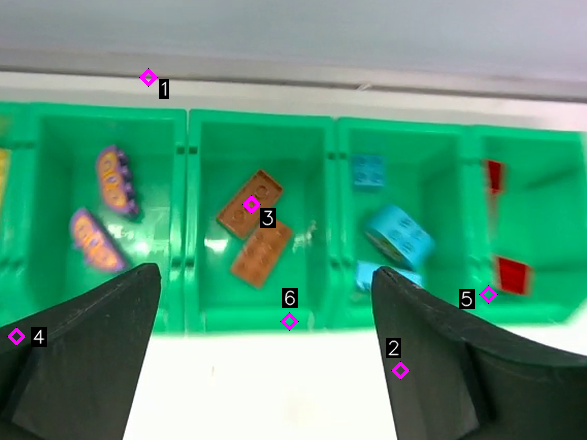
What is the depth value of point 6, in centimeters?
33.7

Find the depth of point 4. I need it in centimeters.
7.8

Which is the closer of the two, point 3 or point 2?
point 2

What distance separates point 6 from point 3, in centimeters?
11.4

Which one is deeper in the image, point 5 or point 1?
point 1

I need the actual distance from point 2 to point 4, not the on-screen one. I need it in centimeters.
9.5

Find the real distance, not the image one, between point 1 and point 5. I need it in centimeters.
37.8

